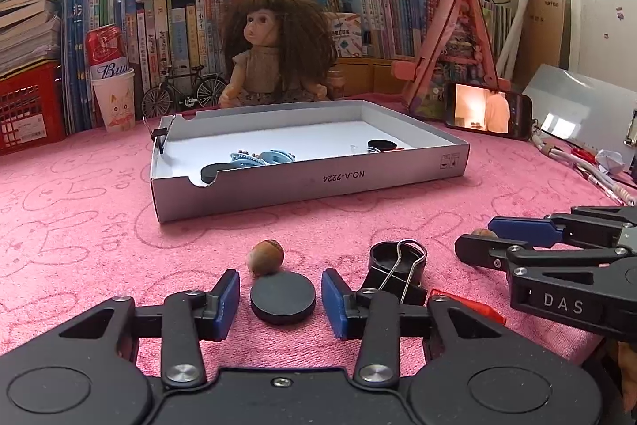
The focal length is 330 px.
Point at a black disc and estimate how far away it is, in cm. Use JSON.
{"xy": [282, 297], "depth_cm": 15.7}
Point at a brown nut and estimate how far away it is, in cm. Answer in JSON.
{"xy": [265, 259], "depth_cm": 17.2}
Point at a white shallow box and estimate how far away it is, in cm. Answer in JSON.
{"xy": [322, 134], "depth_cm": 43.0}
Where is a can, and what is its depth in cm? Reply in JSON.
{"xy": [106, 52], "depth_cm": 43.3}
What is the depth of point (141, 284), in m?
0.176
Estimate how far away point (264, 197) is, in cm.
25.0
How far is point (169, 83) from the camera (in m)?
0.570
